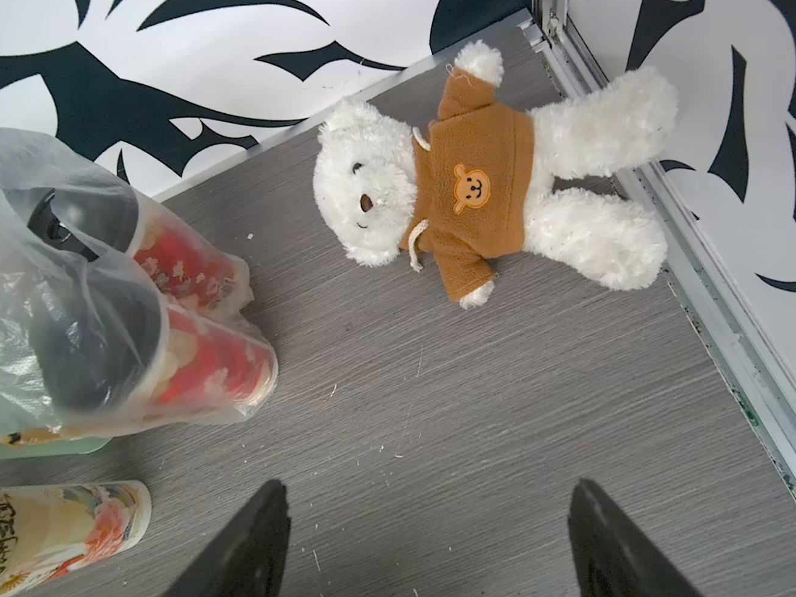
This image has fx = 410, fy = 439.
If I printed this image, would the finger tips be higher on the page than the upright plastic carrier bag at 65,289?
No.
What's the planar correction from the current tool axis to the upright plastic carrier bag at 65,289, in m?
Left 0.206m; down 0.023m.
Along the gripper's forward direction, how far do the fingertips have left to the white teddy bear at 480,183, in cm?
28.3cm.
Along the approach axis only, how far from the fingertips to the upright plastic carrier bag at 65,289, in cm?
13.2cm.
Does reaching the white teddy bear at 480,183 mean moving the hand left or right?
Right.
